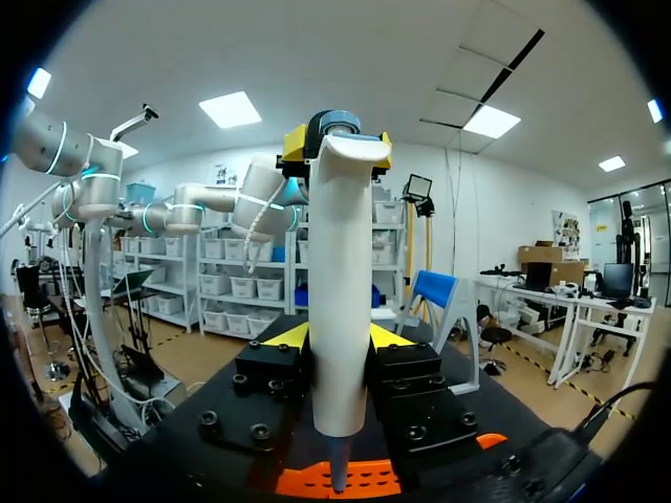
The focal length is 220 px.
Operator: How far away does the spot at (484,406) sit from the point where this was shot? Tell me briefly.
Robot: Roughly 0.28 meters.
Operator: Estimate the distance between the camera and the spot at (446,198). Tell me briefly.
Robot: Close to 2.72 meters.
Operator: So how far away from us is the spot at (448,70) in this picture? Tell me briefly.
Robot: It's 1.30 meters away.
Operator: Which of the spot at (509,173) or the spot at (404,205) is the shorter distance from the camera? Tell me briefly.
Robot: The nearer one is the spot at (404,205).
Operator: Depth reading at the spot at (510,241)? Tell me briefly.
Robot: It's 2.68 meters away.
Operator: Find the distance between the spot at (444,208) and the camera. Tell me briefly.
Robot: The depth is 2.72 meters.
